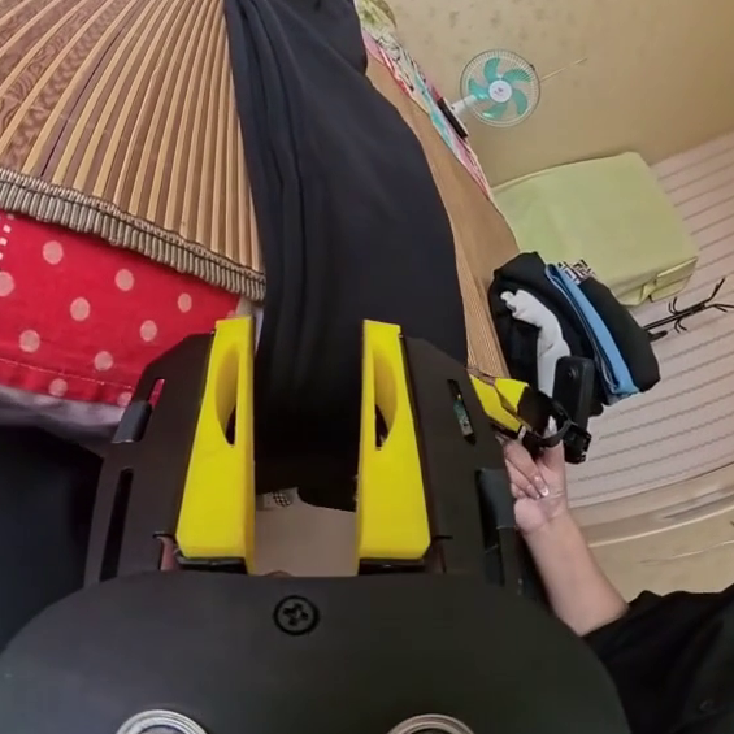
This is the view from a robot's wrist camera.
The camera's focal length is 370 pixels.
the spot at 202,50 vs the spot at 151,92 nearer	the spot at 151,92
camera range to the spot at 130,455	0.071m
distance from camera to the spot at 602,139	1.781m
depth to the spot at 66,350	0.100m
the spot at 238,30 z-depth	0.205m
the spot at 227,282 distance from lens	0.149m
